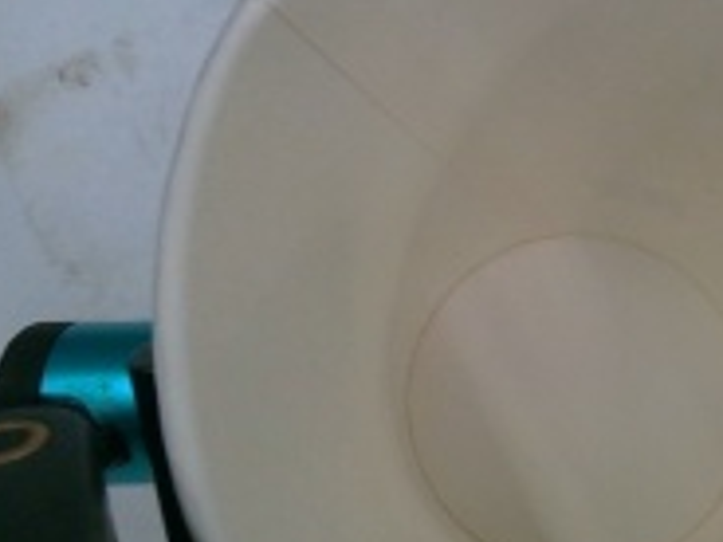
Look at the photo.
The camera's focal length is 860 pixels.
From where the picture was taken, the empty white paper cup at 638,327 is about 111 mm away.
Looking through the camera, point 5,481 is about 70 mm away.
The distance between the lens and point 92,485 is 69 mm.
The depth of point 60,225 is 163 mm.
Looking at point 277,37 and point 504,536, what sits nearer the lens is point 277,37.
